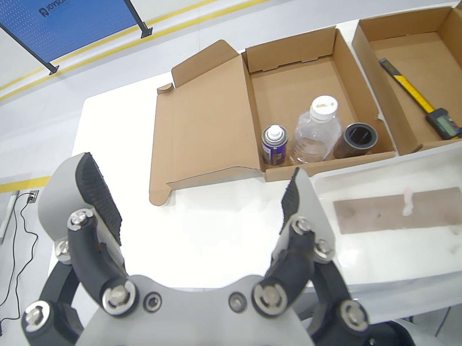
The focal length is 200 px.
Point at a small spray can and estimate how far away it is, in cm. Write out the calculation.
Pixel: (274, 137)
Edge pixels: (262, 145), (286, 145)
Span in pixels = 286 - 262 = 24 px
Actual span: about 4.1 cm
Distance = focal length * actual span / span in pixels = 200 * 4.1 / 24 = 34.2 cm
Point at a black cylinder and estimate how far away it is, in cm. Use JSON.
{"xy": [358, 139], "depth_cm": 33.8}
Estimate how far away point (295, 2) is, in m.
1.750
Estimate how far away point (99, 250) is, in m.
0.075
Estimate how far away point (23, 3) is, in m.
1.891
